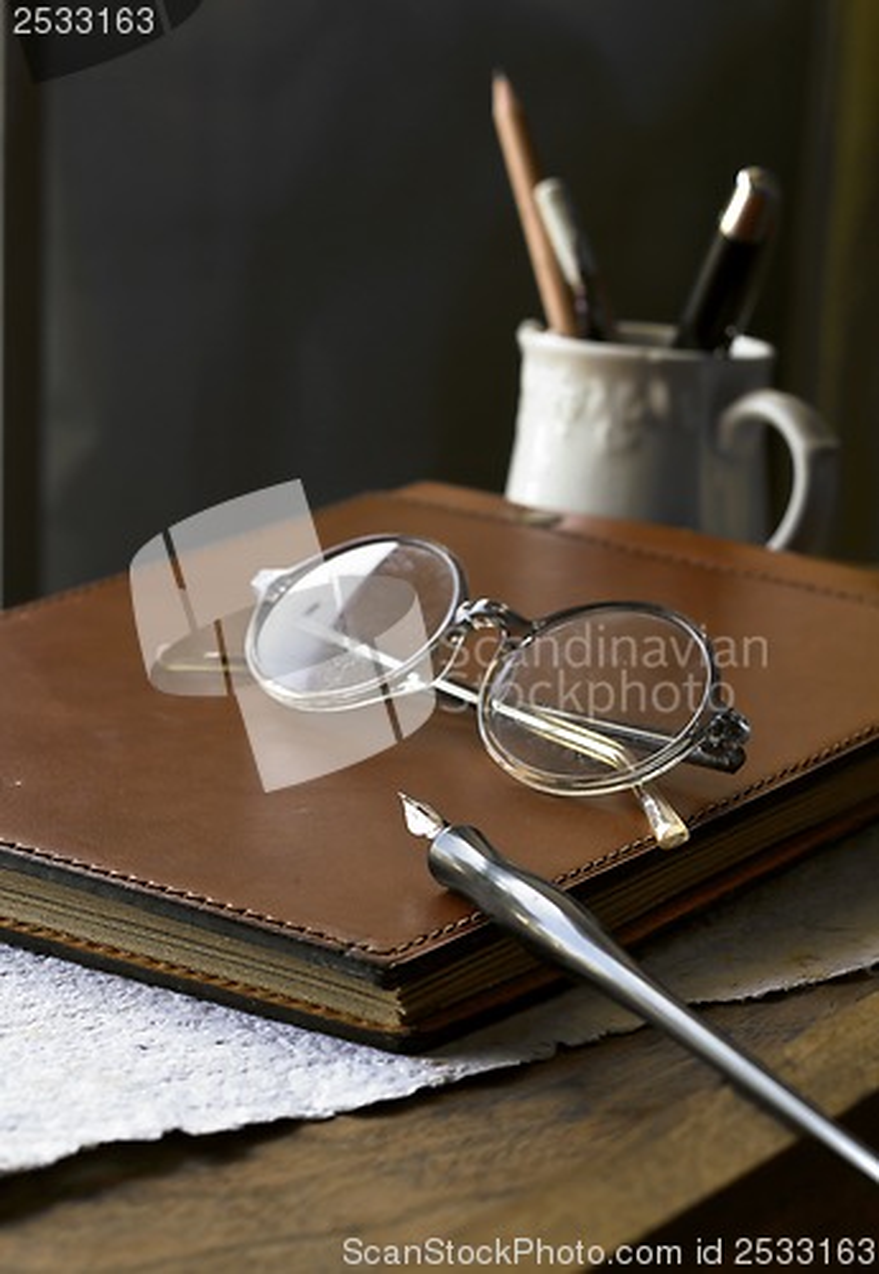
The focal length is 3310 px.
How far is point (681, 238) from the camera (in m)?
1.23
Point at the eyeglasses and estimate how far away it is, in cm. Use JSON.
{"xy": [526, 684], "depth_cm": 78.8}
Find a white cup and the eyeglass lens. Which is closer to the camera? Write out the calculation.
White cup: at (666, 436), depth ≈ 100.1 cm
Eyeglass lens: at (597, 699), depth ≈ 78.7 cm
Comparison: 78.7 < 100.1
Closer: eyeglass lens
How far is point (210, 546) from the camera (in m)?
0.88
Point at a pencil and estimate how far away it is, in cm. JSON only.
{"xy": [528, 207], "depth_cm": 103.9}
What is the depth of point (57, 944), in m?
0.72
